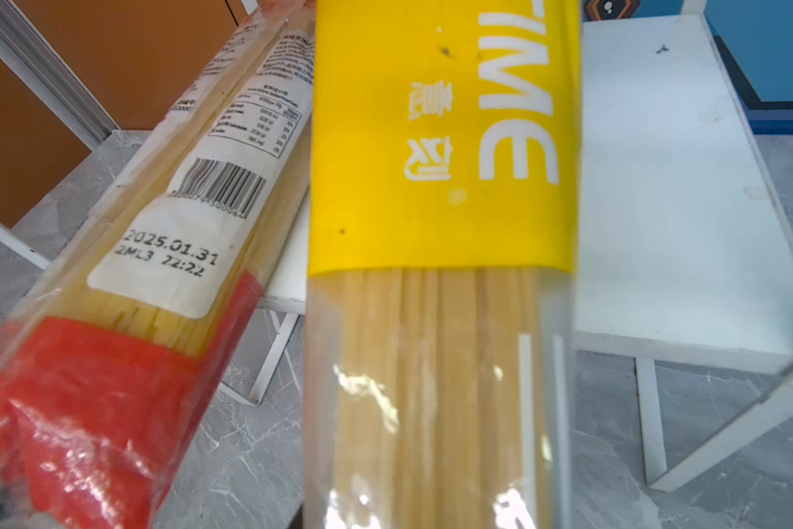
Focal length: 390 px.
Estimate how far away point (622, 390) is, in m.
0.26
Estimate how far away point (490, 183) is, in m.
0.08
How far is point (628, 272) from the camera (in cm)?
13.0
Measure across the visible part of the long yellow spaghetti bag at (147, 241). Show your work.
Real size ~ 25.0 cm
Opposite edges: (18, 521), (254, 12)
Size in pixels = sqrt((254 - 18)**2 + (521 - 12)**2) = 561 px
